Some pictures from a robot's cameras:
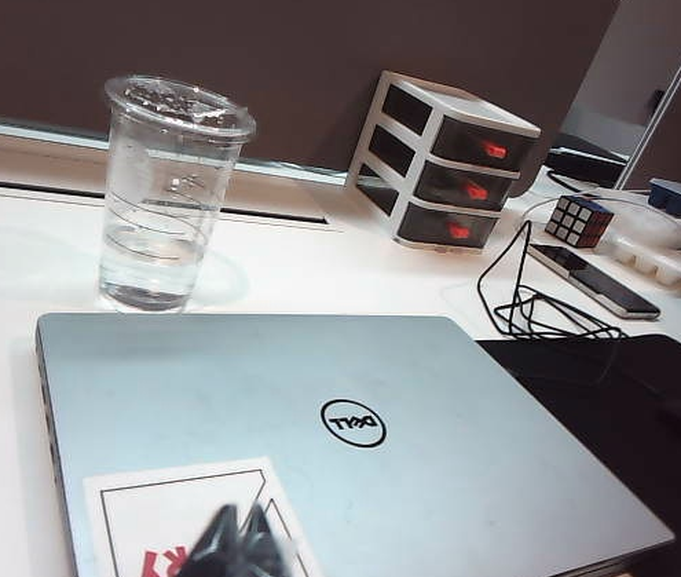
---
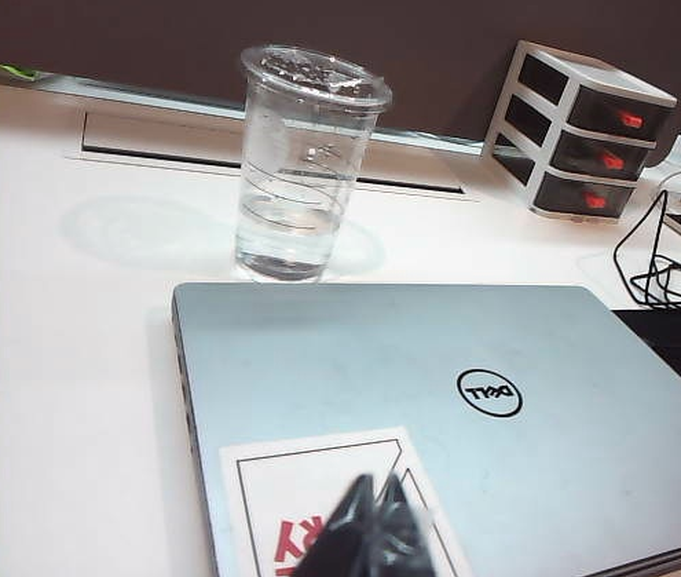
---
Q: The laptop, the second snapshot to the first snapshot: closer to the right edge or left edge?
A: left edge
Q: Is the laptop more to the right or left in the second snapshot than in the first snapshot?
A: right
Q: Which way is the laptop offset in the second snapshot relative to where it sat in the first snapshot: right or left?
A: right
